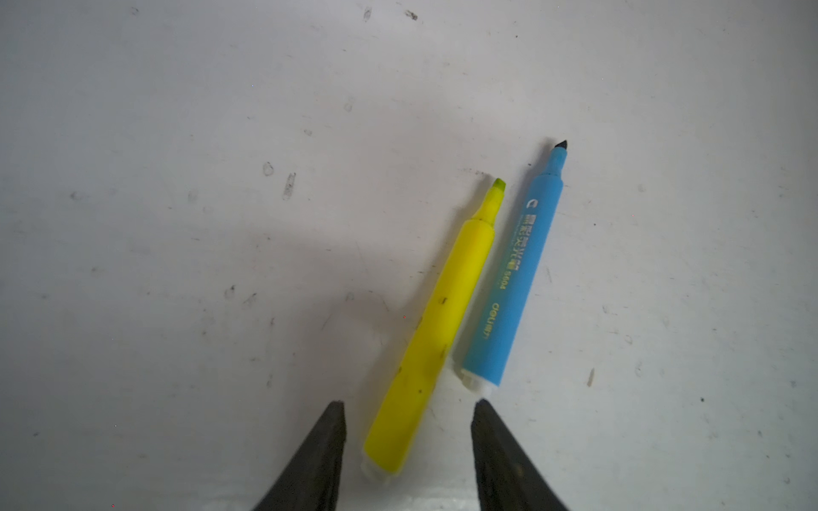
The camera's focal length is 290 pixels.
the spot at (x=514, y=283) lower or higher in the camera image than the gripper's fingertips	higher
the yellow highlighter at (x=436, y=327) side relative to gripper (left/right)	right
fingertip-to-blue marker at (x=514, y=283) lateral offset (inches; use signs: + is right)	+1.8
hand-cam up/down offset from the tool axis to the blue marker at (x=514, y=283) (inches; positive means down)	-0.8
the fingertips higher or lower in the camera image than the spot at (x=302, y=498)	higher
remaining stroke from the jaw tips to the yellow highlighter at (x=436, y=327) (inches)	1.0
